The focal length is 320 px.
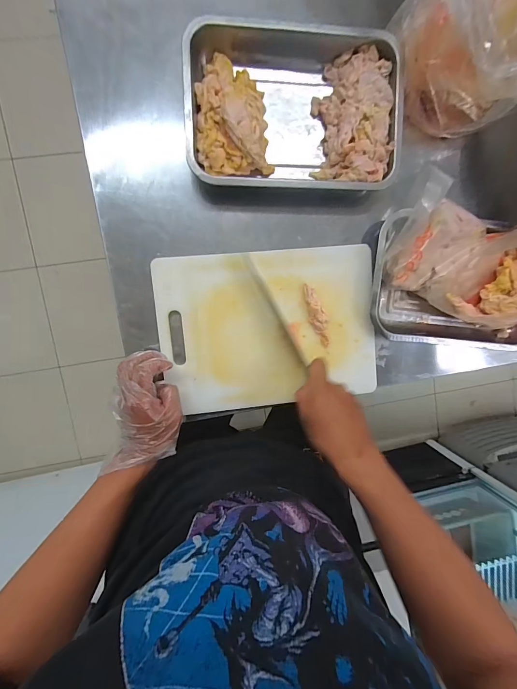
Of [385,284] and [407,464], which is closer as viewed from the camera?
[385,284]

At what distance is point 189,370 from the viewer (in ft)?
1.695

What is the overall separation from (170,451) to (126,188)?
0.391 m

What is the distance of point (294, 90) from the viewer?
1.627 ft

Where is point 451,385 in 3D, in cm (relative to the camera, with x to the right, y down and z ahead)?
(91.1, 19.5, 153.2)

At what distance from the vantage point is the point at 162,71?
475 mm

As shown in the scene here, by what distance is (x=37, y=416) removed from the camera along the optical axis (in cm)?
149.4

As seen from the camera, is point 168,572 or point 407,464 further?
point 407,464

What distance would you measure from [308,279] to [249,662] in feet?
1.476

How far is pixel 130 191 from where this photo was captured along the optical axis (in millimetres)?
486

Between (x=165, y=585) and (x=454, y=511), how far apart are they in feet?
3.921

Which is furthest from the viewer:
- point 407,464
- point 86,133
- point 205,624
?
point 407,464

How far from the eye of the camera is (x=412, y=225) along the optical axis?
1.544 feet

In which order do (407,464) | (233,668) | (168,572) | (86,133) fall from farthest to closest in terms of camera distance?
(407,464)
(86,133)
(168,572)
(233,668)

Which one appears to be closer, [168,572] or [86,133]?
[168,572]

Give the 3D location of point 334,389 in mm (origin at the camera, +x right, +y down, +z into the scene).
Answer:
(108, 64, 463)

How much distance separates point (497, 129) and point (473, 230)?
0.984ft

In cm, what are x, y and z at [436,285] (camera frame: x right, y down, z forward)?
(27.6, -9.1, 50.4)

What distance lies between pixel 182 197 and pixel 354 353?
368 mm

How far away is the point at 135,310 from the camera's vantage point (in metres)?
0.513

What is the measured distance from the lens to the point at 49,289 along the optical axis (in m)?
1.292

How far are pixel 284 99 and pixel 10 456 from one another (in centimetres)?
169.1

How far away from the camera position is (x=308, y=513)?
362 mm
